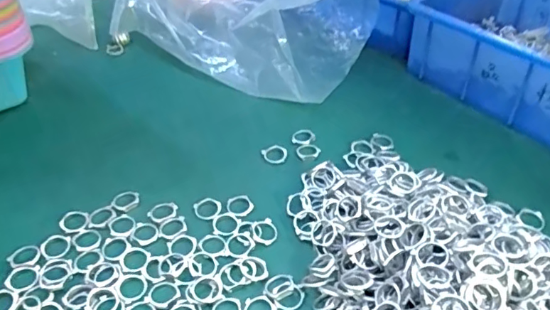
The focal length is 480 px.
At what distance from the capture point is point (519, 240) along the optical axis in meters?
0.32

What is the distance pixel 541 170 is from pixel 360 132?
6.44 inches

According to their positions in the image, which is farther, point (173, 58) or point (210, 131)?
point (173, 58)

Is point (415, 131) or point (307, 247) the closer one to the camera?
point (307, 247)

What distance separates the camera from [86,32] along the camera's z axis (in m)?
0.61

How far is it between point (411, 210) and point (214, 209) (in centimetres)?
15.9

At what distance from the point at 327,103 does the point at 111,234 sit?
0.850 ft

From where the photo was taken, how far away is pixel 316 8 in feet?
1.89

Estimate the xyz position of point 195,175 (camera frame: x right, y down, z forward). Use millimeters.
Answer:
(-73, 18, 434)

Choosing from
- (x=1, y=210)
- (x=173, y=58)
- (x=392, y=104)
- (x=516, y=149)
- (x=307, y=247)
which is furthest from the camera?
(x=173, y=58)

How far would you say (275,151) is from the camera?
45.5cm

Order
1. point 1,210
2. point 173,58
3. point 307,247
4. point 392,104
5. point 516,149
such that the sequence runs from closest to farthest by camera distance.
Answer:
point 307,247 → point 1,210 → point 516,149 → point 392,104 → point 173,58

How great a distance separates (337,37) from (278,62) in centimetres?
10.6

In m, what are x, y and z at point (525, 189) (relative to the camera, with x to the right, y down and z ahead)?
(0.213, 0.029, 0.407)

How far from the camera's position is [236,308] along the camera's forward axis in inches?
12.92

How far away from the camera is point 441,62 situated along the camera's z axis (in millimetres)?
509

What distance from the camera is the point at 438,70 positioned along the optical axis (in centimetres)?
51.9

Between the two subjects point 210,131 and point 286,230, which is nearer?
point 286,230

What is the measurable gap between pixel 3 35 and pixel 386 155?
368 mm

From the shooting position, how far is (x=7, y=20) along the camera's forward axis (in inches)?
17.15

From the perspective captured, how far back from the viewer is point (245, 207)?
0.40 m

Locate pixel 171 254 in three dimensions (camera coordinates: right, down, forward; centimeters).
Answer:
(-7.8, 7.5, 36.0)

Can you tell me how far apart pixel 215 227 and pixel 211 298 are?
68mm
